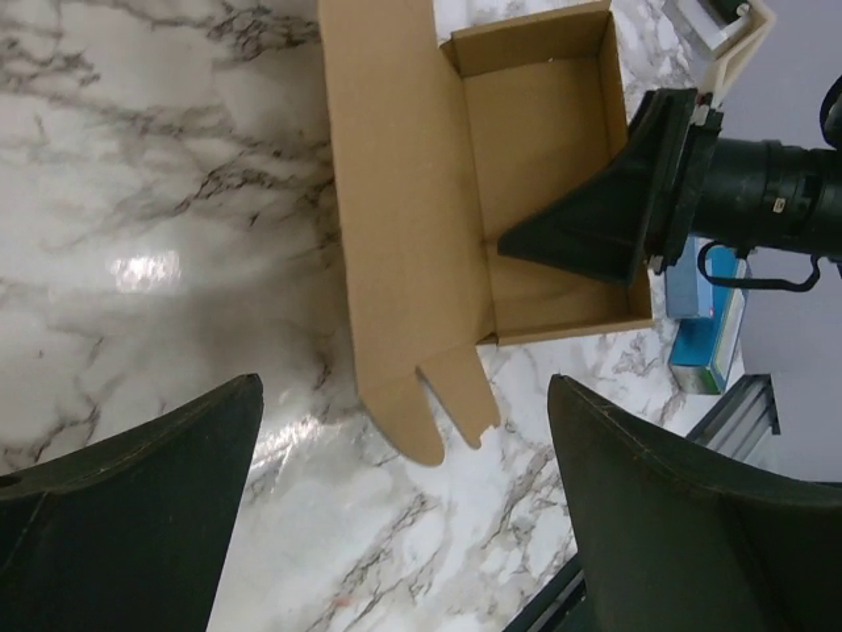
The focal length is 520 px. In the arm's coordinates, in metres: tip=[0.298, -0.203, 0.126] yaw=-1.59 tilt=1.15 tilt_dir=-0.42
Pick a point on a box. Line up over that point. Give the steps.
Box: pixel (461, 137)
Spot straight below the gripper: (243, 387)
Offset right in the picture ≈ 0.118 m
Offset up in the picture ≈ 0.150 m
Picture right, in the arm's axes = (cos(yaw), sin(yaw)) = (cos(-1.59), sin(-1.59)) = (-0.019, -1.000)
Picture up, in the arm's axes = (-sin(yaw), cos(yaw)) = (1.000, -0.019)
Move = offset right × picture right + offset up × picture up = 0.118 × (-0.019, -1.000) + 0.150 × (1.000, -0.019) = (0.148, -0.121) m
Goal = tip + move = (0.298, -0.203) + (0.148, -0.121) = (0.446, -0.324) m
Distance to move = √(0.148² + (-0.121)²) = 0.191 m
Lined up to begin with (within 0.02 m)? 0.191 ≥ 0.02, so no
